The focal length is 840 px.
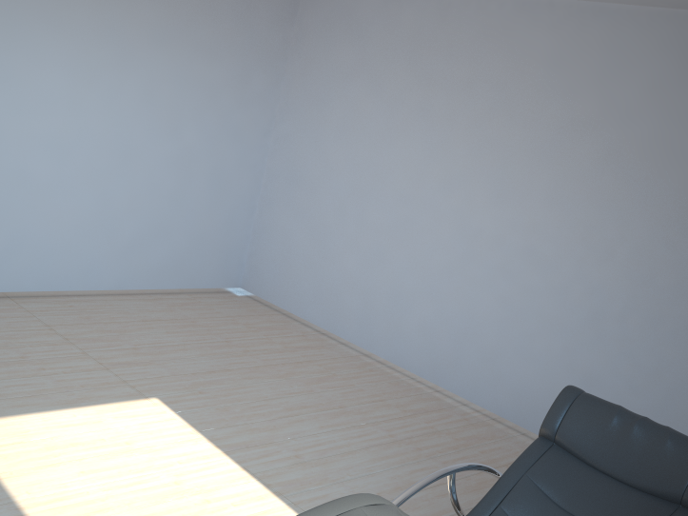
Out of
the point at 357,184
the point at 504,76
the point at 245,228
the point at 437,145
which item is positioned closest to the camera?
the point at 504,76

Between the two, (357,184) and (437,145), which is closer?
(437,145)

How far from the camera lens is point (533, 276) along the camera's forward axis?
19.4 ft

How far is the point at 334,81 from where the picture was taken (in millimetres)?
7175

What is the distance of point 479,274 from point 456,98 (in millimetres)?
1329

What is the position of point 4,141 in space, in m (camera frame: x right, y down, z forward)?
(-2.41, -0.83, 5.86)

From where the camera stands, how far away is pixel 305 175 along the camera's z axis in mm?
7387

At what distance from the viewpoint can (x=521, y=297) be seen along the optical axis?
5.97 metres

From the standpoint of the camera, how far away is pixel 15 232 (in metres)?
6.13

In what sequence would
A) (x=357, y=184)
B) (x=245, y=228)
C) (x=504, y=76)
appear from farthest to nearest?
1. (x=245, y=228)
2. (x=357, y=184)
3. (x=504, y=76)

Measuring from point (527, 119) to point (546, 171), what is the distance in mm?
403

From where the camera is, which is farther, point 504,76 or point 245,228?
point 245,228

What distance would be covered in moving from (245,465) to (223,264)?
3.45m

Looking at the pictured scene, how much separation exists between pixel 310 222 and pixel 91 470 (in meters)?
3.70

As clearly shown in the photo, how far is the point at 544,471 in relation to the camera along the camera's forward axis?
11.8ft

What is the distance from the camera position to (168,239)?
717 cm

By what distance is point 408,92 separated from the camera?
6.64 m

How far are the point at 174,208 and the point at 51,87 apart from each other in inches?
60.6

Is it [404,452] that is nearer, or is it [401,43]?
[404,452]

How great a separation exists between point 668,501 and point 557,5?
359cm

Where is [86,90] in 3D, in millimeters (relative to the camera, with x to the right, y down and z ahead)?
(-1931, -1251, 6208)

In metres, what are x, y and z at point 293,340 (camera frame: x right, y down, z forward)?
(-0.41, 0.67, 6.85)

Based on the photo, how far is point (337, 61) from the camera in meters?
7.16
